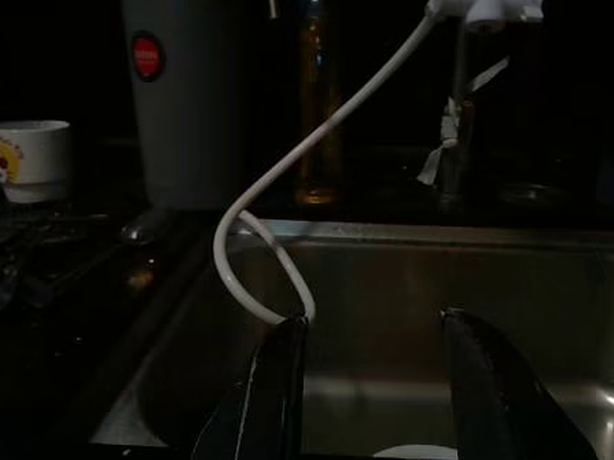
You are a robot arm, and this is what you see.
Query: Does the spot at (x=162, y=324) appear closer to the camera than the spot at (x=176, y=99) in this picture?
(A) No
(B) Yes
Result: (B) Yes
Query: Say the depth of the spot at (x=161, y=8).
(A) 52 centimeters
(B) 92 centimeters
Result: (A) 52 centimeters
Query: distance from the spot at (x=599, y=381) to the spot at (x=410, y=441)?
(A) 23 centimeters
(B) 13 centimeters
(C) 7 centimeters
Result: (A) 23 centimeters
Query: How much is the distance from the spot at (x=176, y=99) to the spot at (x=285, y=330)?
(A) 31 centimeters
(B) 77 centimeters
(C) 48 centimeters
(D) 19 centimeters
Result: (C) 48 centimeters
Query: From this vantage point, how far off is the spot at (x=410, y=441)?
(A) 56 centimeters
(B) 86 centimeters
(C) 24 centimeters
(D) 37 centimeters
Result: (A) 56 centimeters
Query: Measure the spot at (x=257, y=216) to the spot at (x=162, y=324), straight line.
(A) 17 centimeters
(B) 25 centimeters
Result: (B) 25 centimeters
Query: Give me the depth of the spot at (x=257, y=216).
(A) 62 centimeters
(B) 42 centimeters
(C) 92 centimeters
Result: (A) 62 centimeters
Query: Where along the depth axis is the spot at (x=599, y=381), counting from the camera?
(A) 110 centimeters
(B) 59 centimeters
(C) 206 centimeters
Result: (B) 59 centimeters
